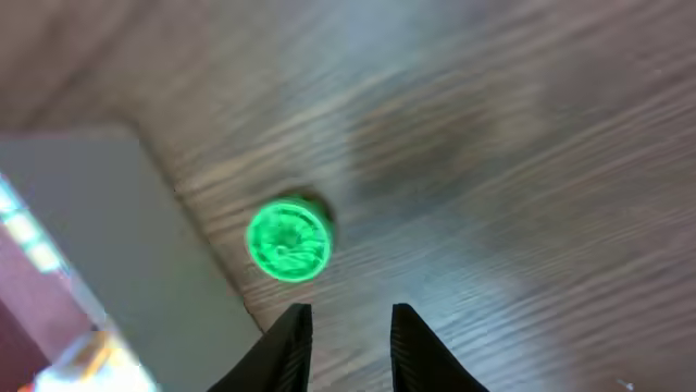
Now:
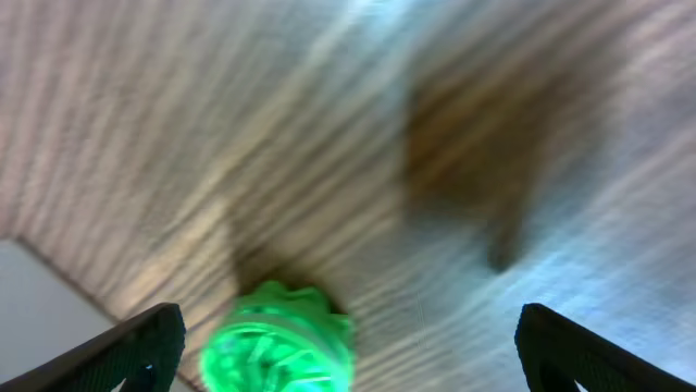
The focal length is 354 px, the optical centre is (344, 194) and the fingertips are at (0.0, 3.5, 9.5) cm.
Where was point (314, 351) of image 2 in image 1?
[321, 227]
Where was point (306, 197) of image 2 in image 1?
[330, 152]
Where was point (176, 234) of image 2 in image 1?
[248, 152]
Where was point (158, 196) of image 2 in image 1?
[247, 126]
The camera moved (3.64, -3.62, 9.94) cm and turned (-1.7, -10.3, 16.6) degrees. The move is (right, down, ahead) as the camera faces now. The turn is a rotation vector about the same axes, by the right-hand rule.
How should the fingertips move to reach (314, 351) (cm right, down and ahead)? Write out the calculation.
In image 1: (321, 227)
Lens distortion: small
Without the rotation = (321, 227) rotated by (1.7, 10.3, -16.6) degrees = (393, 213)
Shift in y = 213 − 351 = -138 px
Pixels from centre = 213 − 194 = 19 px
Depth = (focal length × move down − pixels from centre × move ahead) ÷ shift = (354 × (-3.62) − 19 × 9.94) ÷ (-138) = (-1281.48 − 188.86) ÷ (-138) = -1470.34 ÷ (-138) = 10.7 cm
Right of the camera = (x − centre x) × depth ÷ focal length = (314 − 344) × 10.7 ÷ 354 = -0.9 cm
Down from the camera = (y − centre y) × depth ÷ focal length = (351 − 194) × 10.7 ÷ 354 = 4.7 cm
From the fingertips = (right, down, depth) − fingertips = (-0.9, 4.7, 10.7) − (0.0, 3.5, 9.5) = (-0.9, 1.2, 1.2) cm
Is that point where the fingertips would close? maybe
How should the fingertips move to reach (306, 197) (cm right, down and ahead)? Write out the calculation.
In image 1: (330, 152)
Lens distortion: small
Without the rotation = (330, 152) rotated by (1.7, 10.3, -16.6) degrees = (380, 138)
Shift in x = 380 − 306 = 74 px
Pixels from centre = 380 − 344 = 36 px
Depth = (focal length × move right − pixels from centre × move ahead) ÷ shift = (354 × 3.64 − 36 × 9.94) ÷ 74 = (1288.56 − 357.84) ÷ 74 = 930.72 ÷ 74 = 12.6 cm
Right of the camera = (x − centre x) × depth ÷ focal length = (306 − 344) × 12.6 ÷ 354 = -1.4 cm
Down from the camera = (y − centre y) × depth ÷ focal length = (197 − 194) × 12.6 ÷ 354 = 0.1 cm
From the fingertips = (right, down, depth) − fingertips = (-1.4, 0.1, 12.6) − (0.0, 3.5, 9.5) = (-1.4, -3.4, 3.1) cm
Is that point where the fingertips would close? no
